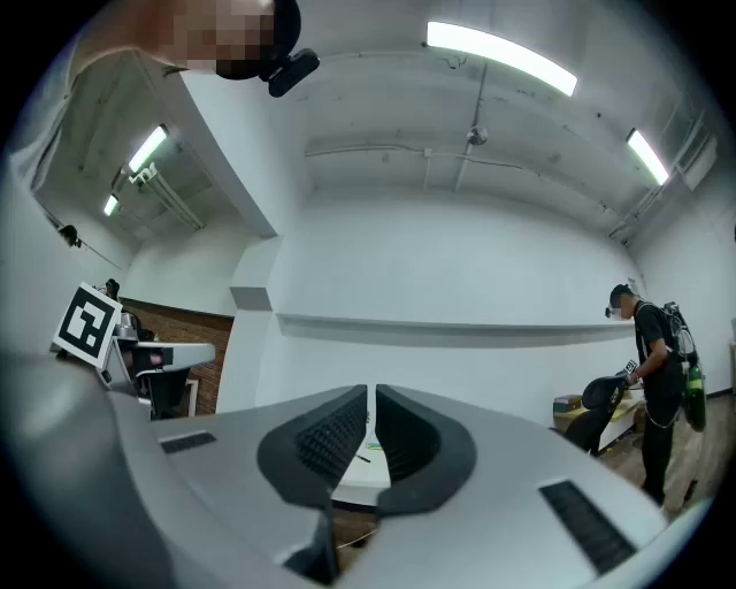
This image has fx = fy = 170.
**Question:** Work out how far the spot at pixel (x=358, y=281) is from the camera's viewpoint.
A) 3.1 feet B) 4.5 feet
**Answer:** B)

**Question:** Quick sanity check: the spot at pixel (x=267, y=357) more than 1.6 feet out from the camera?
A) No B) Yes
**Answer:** B)

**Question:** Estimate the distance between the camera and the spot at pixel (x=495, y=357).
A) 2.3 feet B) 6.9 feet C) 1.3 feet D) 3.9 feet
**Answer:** D)

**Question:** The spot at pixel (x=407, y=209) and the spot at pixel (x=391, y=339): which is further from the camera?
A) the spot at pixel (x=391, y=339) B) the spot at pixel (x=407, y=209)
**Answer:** B)

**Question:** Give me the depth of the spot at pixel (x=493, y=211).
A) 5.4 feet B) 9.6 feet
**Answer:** A)

